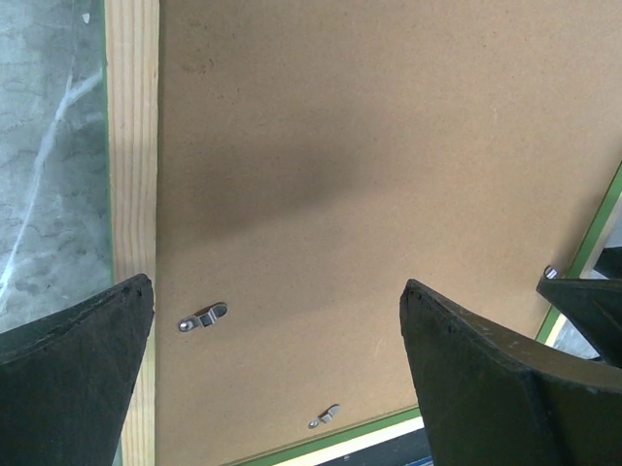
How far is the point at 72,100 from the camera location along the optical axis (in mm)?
138

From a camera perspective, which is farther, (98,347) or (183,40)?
(183,40)

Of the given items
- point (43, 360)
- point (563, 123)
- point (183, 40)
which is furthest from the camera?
point (563, 123)

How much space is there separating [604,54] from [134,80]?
9.65 inches

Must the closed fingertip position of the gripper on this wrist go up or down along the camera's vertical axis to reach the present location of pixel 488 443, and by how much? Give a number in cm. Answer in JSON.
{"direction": "down", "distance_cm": 2.3}

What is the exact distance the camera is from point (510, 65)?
0.21m

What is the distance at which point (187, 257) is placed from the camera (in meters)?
0.17

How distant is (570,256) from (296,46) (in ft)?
0.88

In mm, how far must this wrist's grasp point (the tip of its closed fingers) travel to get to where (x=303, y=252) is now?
54

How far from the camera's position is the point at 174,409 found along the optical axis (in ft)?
0.68

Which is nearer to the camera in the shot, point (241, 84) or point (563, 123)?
point (241, 84)

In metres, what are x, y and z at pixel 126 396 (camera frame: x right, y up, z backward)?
(-0.056, -0.049, -0.123)

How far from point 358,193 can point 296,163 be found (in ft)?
0.12

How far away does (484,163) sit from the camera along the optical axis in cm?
23.1

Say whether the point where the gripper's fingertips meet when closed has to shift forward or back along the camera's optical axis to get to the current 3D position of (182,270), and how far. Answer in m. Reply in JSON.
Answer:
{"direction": "forward", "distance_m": 0.026}

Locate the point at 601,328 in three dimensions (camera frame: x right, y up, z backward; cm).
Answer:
(19.0, -6.3, -28.1)

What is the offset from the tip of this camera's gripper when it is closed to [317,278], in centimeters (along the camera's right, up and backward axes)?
(1.5, -0.4, -6.4)

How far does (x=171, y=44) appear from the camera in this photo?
0.459 ft

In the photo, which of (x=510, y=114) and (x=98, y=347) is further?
(x=510, y=114)

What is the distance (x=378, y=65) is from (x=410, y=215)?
8.0cm

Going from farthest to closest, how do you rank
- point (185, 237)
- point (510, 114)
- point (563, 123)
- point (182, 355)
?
point (563, 123) > point (510, 114) > point (182, 355) > point (185, 237)

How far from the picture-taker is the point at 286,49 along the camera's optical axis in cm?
15.7

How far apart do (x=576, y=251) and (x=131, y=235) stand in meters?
0.31

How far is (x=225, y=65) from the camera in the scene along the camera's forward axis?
151 millimetres

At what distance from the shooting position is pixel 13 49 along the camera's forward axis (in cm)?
12.4

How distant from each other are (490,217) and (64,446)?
0.24 metres

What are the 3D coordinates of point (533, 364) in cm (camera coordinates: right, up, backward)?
(4.0, -2.4, -7.7)
